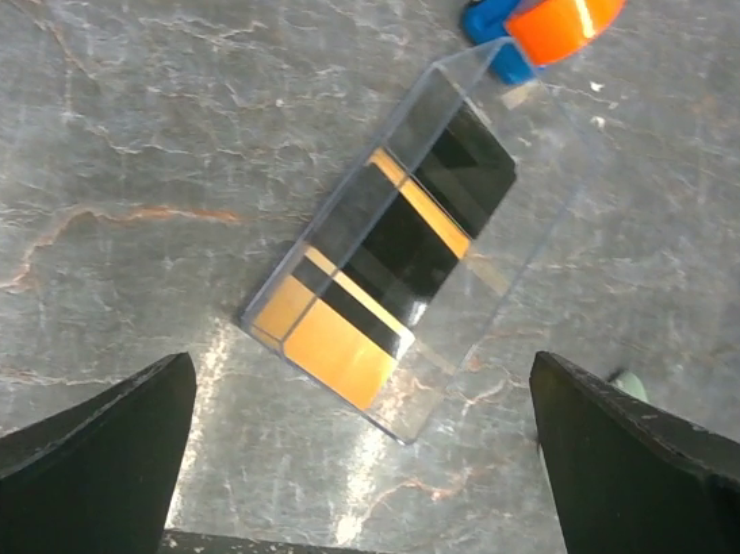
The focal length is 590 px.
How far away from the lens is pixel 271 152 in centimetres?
30.6

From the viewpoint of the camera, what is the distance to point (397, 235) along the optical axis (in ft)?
1.105

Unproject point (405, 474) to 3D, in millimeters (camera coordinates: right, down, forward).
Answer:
(23, 128, 375)

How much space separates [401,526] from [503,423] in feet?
0.332

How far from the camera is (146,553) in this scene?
0.114 m

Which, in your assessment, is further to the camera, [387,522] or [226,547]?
[387,522]

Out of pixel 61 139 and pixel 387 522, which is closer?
pixel 61 139

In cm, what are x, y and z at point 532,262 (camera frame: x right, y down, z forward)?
(11.3, -1.0, 40.8)

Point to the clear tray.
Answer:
[363, 196]

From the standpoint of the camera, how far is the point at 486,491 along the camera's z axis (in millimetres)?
414

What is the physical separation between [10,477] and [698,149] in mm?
538

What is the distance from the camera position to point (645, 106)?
0.447 metres

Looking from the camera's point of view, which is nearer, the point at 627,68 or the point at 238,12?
the point at 238,12

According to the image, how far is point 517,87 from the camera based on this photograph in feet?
1.249

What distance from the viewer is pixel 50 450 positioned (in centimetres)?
8.3

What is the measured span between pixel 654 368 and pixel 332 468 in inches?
11.99

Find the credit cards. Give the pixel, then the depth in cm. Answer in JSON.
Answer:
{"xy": [397, 252], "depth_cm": 33.8}

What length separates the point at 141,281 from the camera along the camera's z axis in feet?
0.922

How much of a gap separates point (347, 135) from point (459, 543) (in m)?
0.288
